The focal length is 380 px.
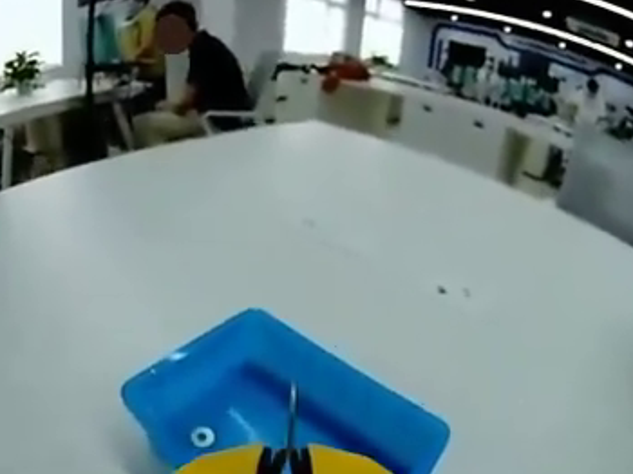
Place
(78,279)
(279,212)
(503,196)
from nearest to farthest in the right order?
(78,279), (279,212), (503,196)

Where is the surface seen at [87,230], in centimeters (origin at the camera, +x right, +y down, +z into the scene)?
(-30.2, -1.2, 44.3)

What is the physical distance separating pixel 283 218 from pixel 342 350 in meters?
0.254

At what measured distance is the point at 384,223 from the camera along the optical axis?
21.86 inches

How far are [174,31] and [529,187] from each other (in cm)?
356.4

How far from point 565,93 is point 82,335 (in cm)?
557.5

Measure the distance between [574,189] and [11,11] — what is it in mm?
4750

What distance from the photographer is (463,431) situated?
9.97 inches

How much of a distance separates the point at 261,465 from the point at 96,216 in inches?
19.96

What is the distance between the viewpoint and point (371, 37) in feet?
18.153

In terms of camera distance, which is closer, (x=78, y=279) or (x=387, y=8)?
(x=78, y=279)

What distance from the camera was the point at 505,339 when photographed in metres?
0.355

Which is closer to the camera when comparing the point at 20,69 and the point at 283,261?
the point at 283,261

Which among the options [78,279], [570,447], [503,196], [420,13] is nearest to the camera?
[570,447]

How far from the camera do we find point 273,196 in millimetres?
598

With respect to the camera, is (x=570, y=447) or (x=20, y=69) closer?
(x=570, y=447)

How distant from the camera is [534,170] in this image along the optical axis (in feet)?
12.837

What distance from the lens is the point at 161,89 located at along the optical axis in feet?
7.448

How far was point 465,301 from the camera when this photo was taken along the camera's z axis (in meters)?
0.406

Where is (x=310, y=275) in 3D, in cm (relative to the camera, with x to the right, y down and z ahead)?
(-0.7, 4.2, 41.4)

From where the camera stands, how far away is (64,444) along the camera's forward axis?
0.192 m

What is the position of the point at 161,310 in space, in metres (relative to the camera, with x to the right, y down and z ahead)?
(-0.145, 0.068, 0.334)

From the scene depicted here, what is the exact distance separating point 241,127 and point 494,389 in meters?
1.861
